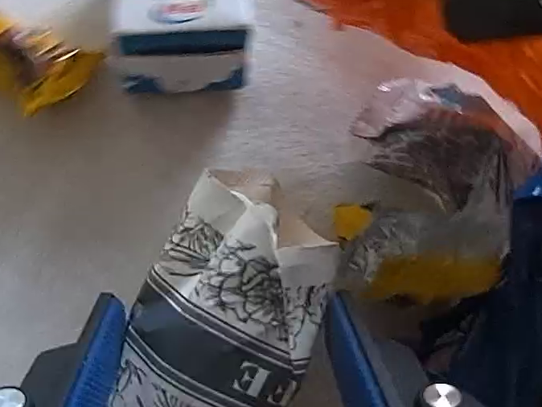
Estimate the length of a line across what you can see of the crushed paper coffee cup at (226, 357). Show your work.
Real span: about 4.3 cm
Opposite edges: (128, 320), (300, 386)
Span in pixels = sqrt((300 - 128)^2 + (386 - 320)^2) = 184 px
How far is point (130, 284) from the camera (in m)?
0.167
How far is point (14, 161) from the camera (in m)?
0.187
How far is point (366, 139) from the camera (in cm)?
19.1
